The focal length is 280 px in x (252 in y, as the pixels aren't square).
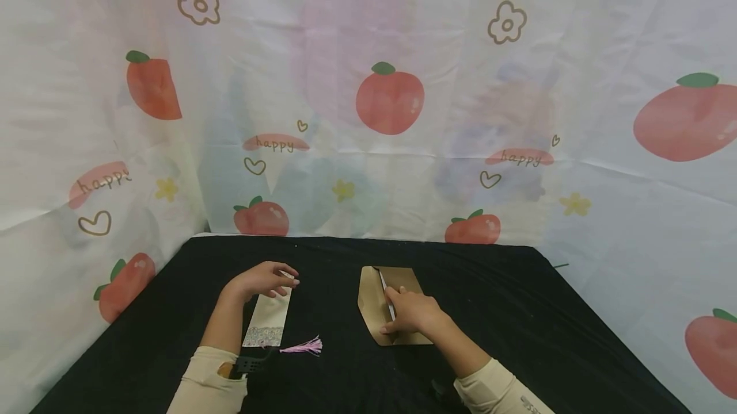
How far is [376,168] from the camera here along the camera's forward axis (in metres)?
0.707

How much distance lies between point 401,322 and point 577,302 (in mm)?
452

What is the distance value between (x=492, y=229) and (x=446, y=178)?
23.6 cm

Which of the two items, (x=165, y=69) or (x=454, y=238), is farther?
(x=454, y=238)

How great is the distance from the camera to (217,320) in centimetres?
42.1

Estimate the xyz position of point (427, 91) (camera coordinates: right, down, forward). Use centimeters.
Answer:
(16.0, -28.4, 61.3)

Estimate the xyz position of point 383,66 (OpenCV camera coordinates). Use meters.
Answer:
(0.060, -0.334, 0.593)

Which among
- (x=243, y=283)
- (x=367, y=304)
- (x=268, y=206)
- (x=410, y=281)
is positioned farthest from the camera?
(x=268, y=206)

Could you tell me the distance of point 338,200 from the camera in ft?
2.441

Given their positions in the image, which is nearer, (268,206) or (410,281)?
(410,281)

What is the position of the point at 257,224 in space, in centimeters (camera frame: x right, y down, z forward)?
(-28.2, 5.6, 80.4)

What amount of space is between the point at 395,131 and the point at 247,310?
1.793 feet

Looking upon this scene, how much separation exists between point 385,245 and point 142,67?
747 mm

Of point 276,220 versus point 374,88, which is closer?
point 374,88

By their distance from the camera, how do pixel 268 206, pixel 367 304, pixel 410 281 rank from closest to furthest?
pixel 367 304 → pixel 410 281 → pixel 268 206

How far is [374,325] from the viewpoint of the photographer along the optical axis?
553mm

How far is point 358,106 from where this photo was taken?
2.068 ft

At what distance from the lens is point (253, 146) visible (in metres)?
0.690

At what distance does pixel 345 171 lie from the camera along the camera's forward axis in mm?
713

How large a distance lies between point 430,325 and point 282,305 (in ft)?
1.023

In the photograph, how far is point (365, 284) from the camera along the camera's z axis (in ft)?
2.113

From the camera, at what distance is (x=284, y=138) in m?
0.679

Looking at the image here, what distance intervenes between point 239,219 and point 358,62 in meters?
0.548
